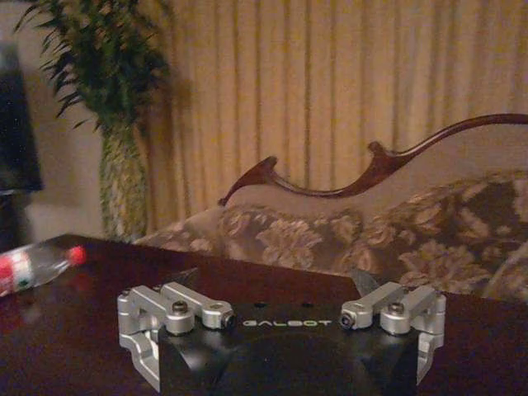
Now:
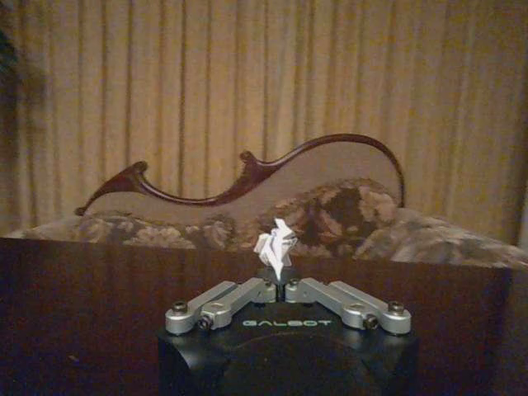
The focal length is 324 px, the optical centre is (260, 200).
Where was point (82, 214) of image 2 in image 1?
[225, 205]
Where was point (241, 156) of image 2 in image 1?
[369, 146]
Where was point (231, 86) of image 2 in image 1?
[357, 71]
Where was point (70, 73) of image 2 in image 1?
[210, 78]
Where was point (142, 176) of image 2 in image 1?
[273, 170]
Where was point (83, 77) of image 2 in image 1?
[220, 80]
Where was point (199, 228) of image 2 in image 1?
[326, 222]
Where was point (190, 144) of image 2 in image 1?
[316, 134]
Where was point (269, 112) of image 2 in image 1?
[400, 94]
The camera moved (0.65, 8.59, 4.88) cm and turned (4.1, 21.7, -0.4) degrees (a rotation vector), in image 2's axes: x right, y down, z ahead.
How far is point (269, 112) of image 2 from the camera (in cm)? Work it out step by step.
Match in image 1: (400, 94)
Lens distortion: small
Corrected for the turn = (400, 94) rotated by (-4.1, -21.7, 0.4) degrees = (269, 127)
Parallax in y = 127 - 112 = 15 px
Pixels from centre = 127 - 200 = -73 px
Depth = (focal length · move down - pixels from centre · move ahead) / parallax = (324 · 8.59 - (-73) · 4.88) / 15 = (2783.16 - (-356.24)) / 15 = 3139.4 / 15 = 209.3 cm
